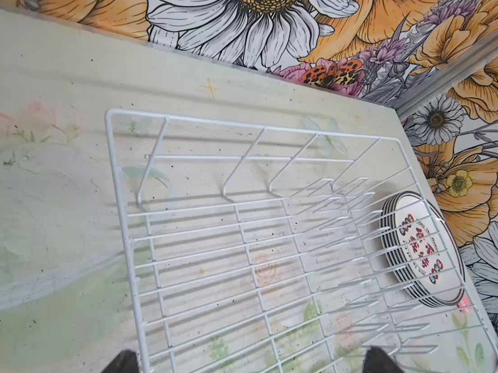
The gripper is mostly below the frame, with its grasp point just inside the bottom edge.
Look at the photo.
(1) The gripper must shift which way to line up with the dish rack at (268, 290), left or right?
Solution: Right
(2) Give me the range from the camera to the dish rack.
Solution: About 387 millimeters
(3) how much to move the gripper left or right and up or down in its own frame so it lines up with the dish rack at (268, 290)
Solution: Right by 23 millimeters, then down by 187 millimeters
